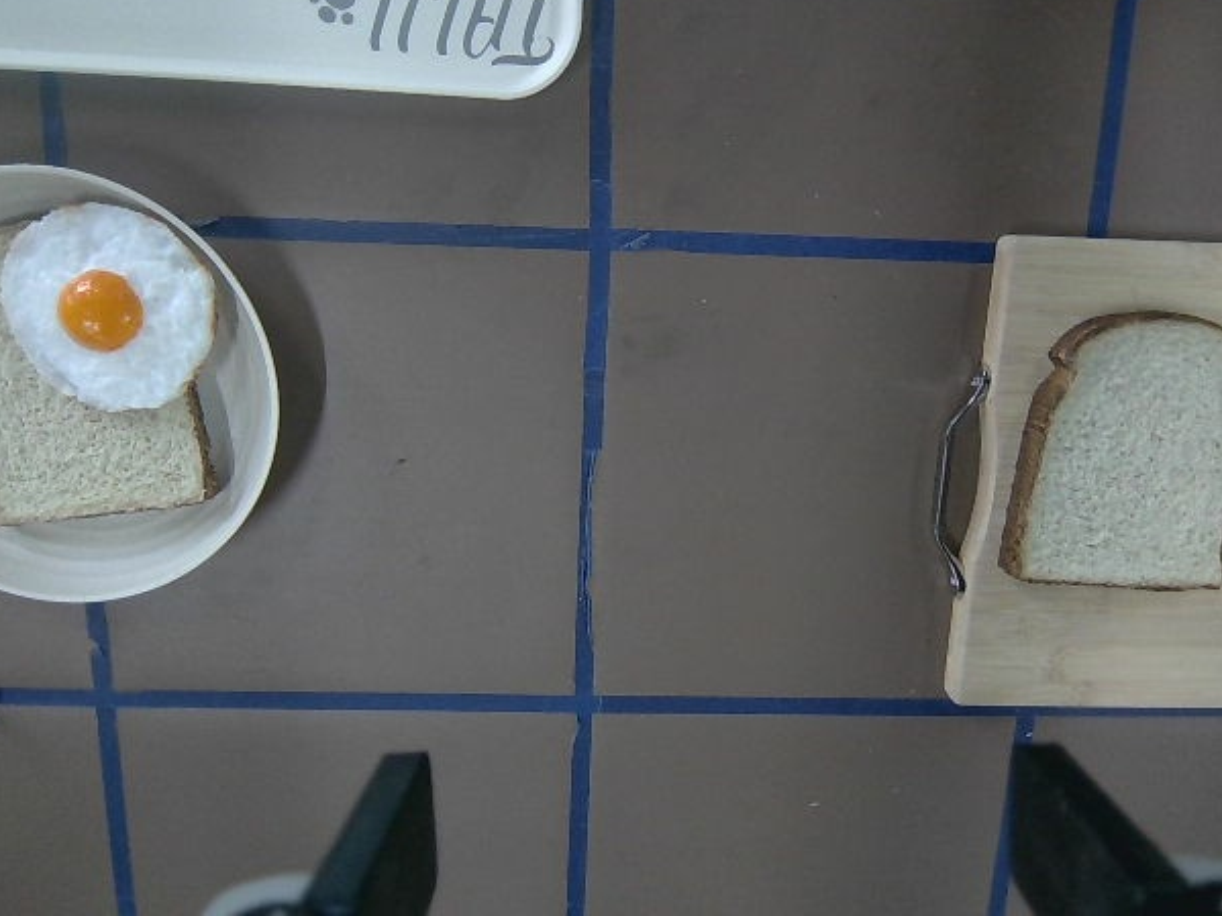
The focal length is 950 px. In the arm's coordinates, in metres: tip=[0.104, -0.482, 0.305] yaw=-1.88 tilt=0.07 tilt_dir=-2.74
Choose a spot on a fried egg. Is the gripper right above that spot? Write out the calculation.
Fried egg: at (107, 298)
Going straight down, the gripper lands at: (641, 442)
Error right in the image ≈ -0.230 m
Error up in the image ≈ 0.076 m
Image right, in the arm's axes = (cos(yaw), sin(yaw)) = (cos(-1.88), sin(-1.88)) = (-0.304, -0.953)
Image up, in the arm's axes = (-sin(yaw), cos(yaw)) = (0.953, -0.304)
Move = error right × image right + error up × image up = -0.230 × (-0.304, -0.953) + 0.076 × (0.953, -0.304) = (0.142, 0.196) m
Target = tip + move = (0.104, -0.482) + (0.142, 0.196) = (0.246, -0.286) m
Distance to move = √(0.142² + 0.196²) = 0.242 m
Lined up (within 0.02 m)? 0.242 ≥ 0.02, so no
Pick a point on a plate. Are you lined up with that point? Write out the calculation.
Plate: at (84, 560)
Going straight down, the gripper lands at: (641, 442)
Error right in the image ≈ -0.266 m
Error up in the image ≈ -0.047 m
Image right, in the arm's axes = (cos(yaw), sin(yaw)) = (cos(-1.88), sin(-1.88)) = (-0.304, -0.953)
Image up, in the arm's axes = (-sin(yaw), cos(yaw)) = (0.953, -0.304)
Move = error right × image right + error up × image up = -0.266 × (-0.304, -0.953) + (-0.047) × (0.953, -0.304) = (0.036, 0.268) m
Target = tip + move = (0.104, -0.482) + (0.036, 0.268) = (0.140, -0.214) m
Distance to move = √(0.036² + 0.268²) = 0.270 m
Lined up (within 0.02 m)? 0.270 ≥ 0.02, so no
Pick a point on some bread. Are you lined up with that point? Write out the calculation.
Bread: at (1137, 431)
Going straight down, the gripper lands at: (641, 442)
Error right in the image ≈ 0.232 m
Error up in the image ≈ 0.003 m
Image right, in the arm's axes = (cos(yaw), sin(yaw)) = (cos(-1.88), sin(-1.88)) = (-0.304, -0.953)
Image up, in the arm's axes = (-sin(yaw), cos(yaw)) = (0.953, -0.304)
Move = error right × image right + error up × image up = 0.232 × (-0.304, -0.953) + 0.003 × (0.953, -0.304) = (-0.068, -0.222) m
Target = tip + move = (0.104, -0.482) + (-0.068, -0.222) = (0.036, -0.704) m
Distance to move = √((-0.068)² + (-0.222)²) = 0.232 m
Lined up (within 0.02 m)? 0.232 ≥ 0.02, so no
